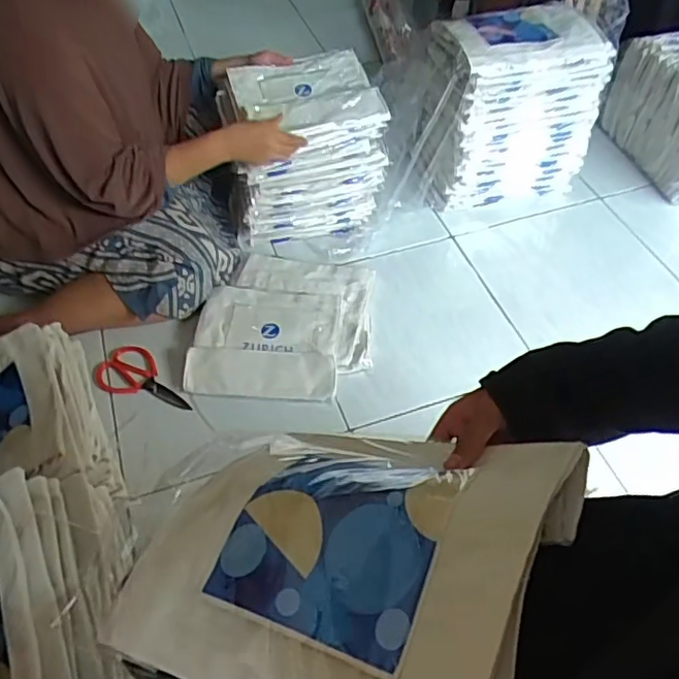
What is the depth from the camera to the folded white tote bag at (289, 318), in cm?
124.3
